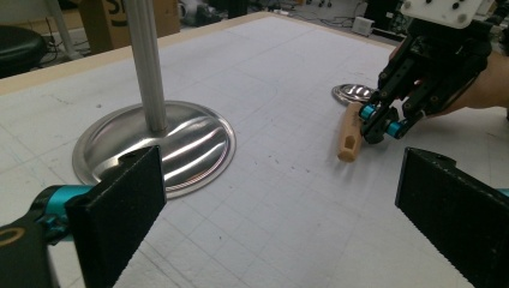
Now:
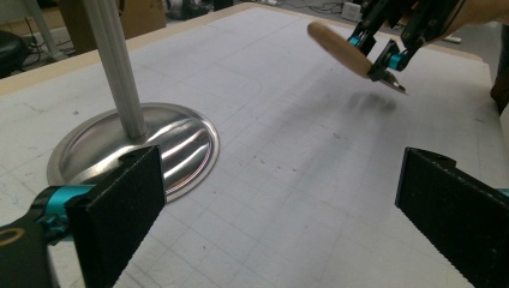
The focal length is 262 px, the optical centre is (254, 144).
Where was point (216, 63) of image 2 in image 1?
[233, 66]
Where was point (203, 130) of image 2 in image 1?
[220, 128]
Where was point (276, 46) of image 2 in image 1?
[291, 53]
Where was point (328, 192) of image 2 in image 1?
[340, 193]
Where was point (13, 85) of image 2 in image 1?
[41, 78]
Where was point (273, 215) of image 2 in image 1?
[287, 212]
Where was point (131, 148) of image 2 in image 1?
[152, 140]
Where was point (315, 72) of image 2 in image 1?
[328, 80]
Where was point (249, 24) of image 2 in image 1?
[264, 32]
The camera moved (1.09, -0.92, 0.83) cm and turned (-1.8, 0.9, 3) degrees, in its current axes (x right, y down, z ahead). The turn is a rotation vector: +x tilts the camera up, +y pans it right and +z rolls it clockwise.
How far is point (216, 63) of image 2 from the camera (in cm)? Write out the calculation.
Same point in image 1: (233, 66)
Lens distortion: small
Corrected for the turn = (233, 66) rotated by (1.8, -0.9, -3) degrees = (224, 58)
Parallax in x = 224 - 216 = 8 px, too small to triangulate
Estimated depth ≈ 39.8 cm
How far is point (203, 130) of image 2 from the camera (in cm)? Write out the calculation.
Same point in image 1: (220, 128)
Lens distortion: small
Corrected for the turn = (220, 128) rotated by (1.8, -0.9, -3) degrees = (215, 122)
Parallax in x = 215 - 203 = 12 px
Pixels from centre = 215 - 254 = -39 px
Depth = (focal length · move right - pixels from centre · move ahead) / parallax = (262 · 1.09 - (-39) · 0.83) / 12 = (285.58 - (-32.37)) / 12 = 317.95 / 12 = 26.5 cm
